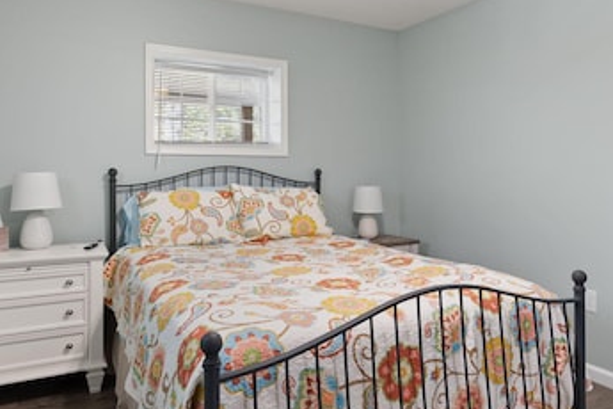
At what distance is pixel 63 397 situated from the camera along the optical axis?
2.74m

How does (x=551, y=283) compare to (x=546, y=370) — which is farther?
(x=551, y=283)

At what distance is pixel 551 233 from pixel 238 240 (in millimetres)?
2019

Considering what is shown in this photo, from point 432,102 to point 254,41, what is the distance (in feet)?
5.12

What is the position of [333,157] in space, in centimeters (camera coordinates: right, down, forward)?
(23, -42, 411)

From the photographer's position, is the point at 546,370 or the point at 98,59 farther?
the point at 98,59

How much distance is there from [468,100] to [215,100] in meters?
1.95

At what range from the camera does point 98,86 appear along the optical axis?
319 cm

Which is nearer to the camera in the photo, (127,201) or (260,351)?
(260,351)

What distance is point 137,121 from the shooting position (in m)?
3.33

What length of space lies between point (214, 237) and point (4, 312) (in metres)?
1.16

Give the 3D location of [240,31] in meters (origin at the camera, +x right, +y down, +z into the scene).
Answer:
(-0.51, -1.35, 3.65)

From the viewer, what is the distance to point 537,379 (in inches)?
73.0

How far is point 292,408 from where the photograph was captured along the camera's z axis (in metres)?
1.38

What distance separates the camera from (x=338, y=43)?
4.10 metres

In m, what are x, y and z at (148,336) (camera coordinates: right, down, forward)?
(-0.58, 0.48, 1.81)

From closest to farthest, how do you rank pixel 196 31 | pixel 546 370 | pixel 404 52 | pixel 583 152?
pixel 546 370 < pixel 583 152 < pixel 196 31 < pixel 404 52

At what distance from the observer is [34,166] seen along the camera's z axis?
3.05m

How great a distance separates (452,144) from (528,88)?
2.59 feet

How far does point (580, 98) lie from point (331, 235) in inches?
70.9

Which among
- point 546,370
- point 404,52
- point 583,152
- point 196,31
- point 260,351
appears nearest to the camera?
point 260,351

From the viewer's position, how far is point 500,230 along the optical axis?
3469 mm

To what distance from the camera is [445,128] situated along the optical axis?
391 cm
